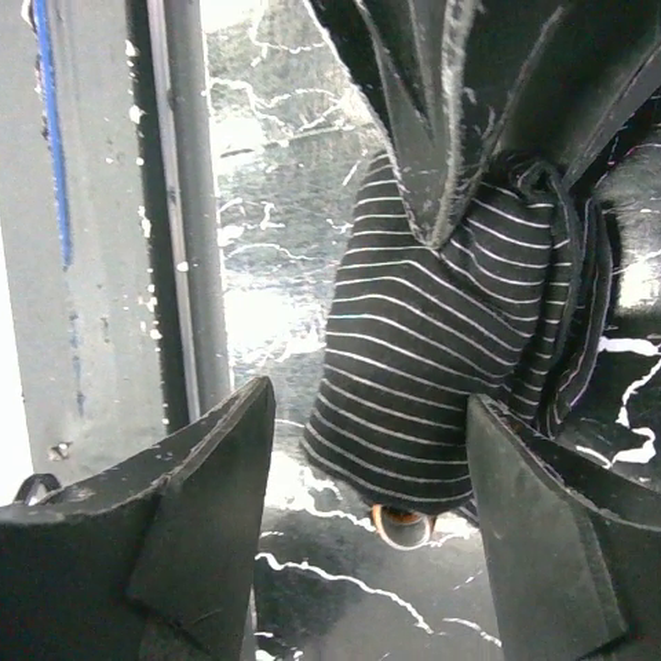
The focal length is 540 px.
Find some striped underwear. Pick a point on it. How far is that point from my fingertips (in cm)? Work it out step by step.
Where the fingertips would meet: pixel (363, 406), depth ≈ 14.9 cm
Striped underwear: pixel (495, 313), depth ≈ 13.6 cm
Forward = object depth - fingertip depth = 13.6 - 14.9 = -1.3 cm
Right of the fingertips ≈ 3.3 cm
Down from the fingertips ≈ -2.5 cm
Distance = √(forward² + right² + down²) = √((-1.3)² + 3.3² + (-2.5)²) = 4.3 cm
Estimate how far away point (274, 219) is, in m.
0.211
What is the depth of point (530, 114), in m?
0.125
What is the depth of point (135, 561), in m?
0.065
